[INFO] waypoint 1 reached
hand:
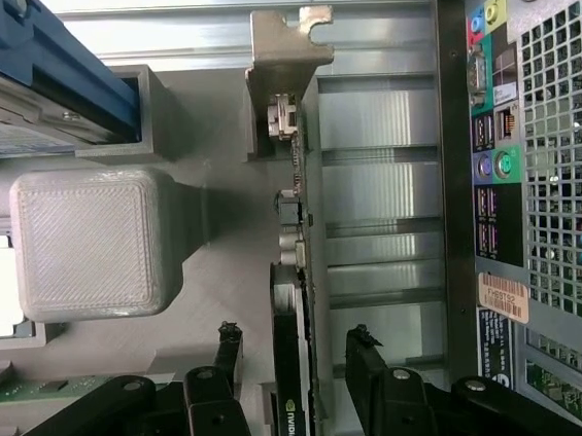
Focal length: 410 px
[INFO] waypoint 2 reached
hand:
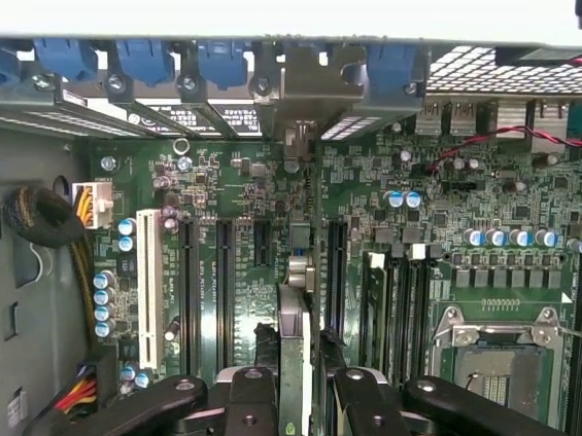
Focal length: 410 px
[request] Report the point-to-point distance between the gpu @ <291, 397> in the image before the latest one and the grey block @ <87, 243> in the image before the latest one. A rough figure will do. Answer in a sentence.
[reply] The distance is about 10 cm.
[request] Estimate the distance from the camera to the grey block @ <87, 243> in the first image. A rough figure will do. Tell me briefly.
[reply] Approximately 7 cm.
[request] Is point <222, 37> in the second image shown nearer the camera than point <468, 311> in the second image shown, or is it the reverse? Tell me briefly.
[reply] Closer: point <222, 37> in the second image shown
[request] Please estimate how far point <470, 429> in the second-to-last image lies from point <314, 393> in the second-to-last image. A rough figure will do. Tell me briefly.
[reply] ~7 cm
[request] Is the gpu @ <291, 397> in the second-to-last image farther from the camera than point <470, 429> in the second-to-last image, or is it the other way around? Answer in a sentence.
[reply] That's the gpu @ <291, 397> in the second-to-last image.
